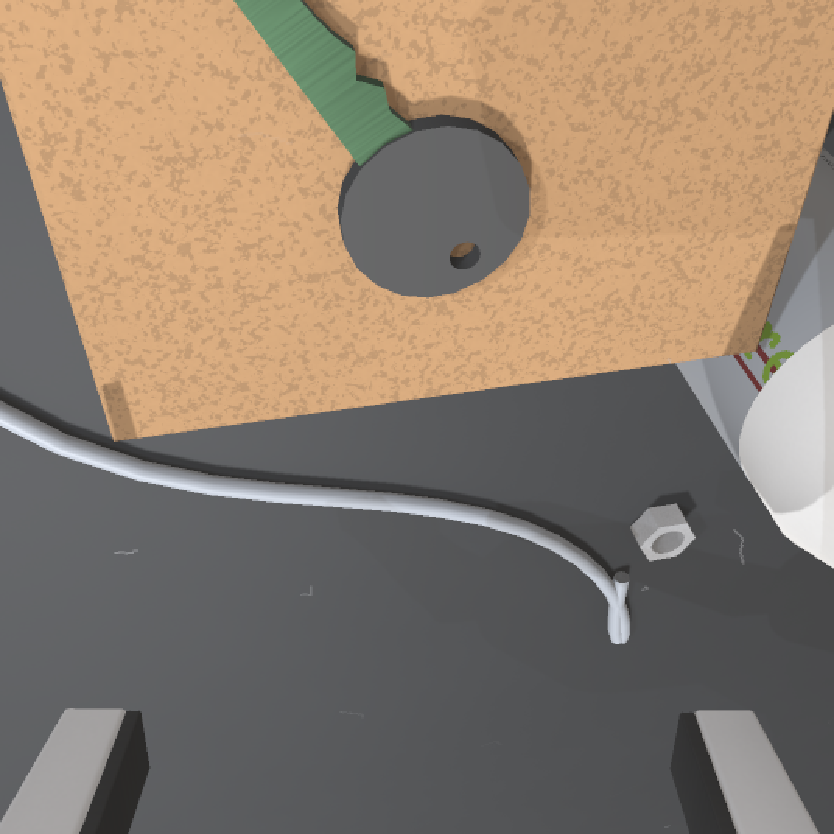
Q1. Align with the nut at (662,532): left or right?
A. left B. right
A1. B

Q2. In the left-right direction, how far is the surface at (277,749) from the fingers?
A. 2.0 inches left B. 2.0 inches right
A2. A

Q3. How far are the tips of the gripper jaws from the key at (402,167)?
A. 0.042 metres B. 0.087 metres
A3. B

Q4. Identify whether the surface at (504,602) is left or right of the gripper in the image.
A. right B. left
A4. A

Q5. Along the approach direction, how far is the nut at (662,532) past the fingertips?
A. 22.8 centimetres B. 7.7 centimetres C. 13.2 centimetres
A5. C

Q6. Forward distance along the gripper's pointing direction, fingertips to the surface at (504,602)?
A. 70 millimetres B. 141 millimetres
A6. B

